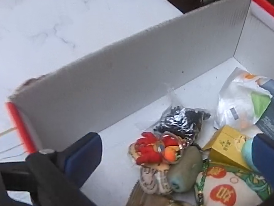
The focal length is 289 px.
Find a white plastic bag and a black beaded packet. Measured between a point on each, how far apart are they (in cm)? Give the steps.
White plastic bag: at (261, 108), depth ≈ 28.6 cm
Black beaded packet: at (183, 117), depth ≈ 28.6 cm
Difference across the image ≈ 8.1 cm
Depth difference = 28.6 − 28.6 = 0.0 cm
Total distance = √(difference across the image² + depth difference²) = √(8.1² + 0.0²) = 8.1 cm
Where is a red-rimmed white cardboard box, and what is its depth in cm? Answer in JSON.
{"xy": [146, 58], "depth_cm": 27.7}
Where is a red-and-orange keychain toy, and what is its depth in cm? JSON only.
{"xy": [155, 150], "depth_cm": 24.4}
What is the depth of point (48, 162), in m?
0.09
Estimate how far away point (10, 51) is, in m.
0.36
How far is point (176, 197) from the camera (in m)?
0.25
